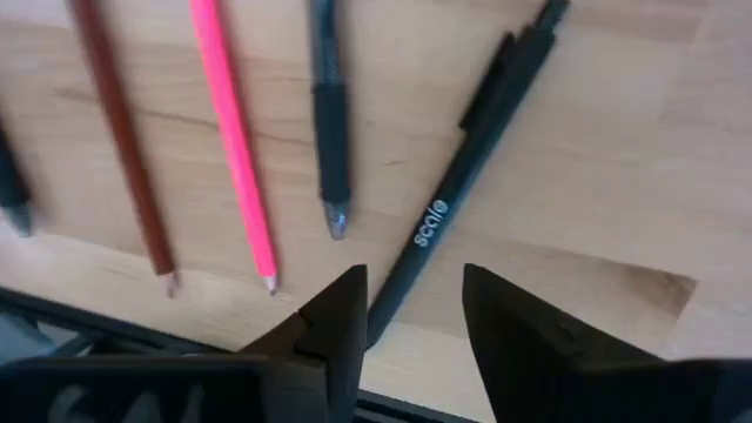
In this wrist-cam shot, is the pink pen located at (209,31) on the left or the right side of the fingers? left
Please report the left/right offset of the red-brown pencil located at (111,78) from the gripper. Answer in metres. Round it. left 0.11 metres
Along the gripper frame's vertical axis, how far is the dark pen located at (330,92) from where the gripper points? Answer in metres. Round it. up 0.05 metres
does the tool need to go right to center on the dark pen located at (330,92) no
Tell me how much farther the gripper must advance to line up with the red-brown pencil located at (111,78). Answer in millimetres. ~49 millimetres
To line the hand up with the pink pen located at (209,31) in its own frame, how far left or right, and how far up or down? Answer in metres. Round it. left 0.06 metres, up 0.07 metres
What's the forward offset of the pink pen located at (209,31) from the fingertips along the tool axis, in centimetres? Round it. ~3 centimetres
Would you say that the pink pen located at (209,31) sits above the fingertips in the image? yes
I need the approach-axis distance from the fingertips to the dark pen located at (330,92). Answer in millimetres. ~26 millimetres
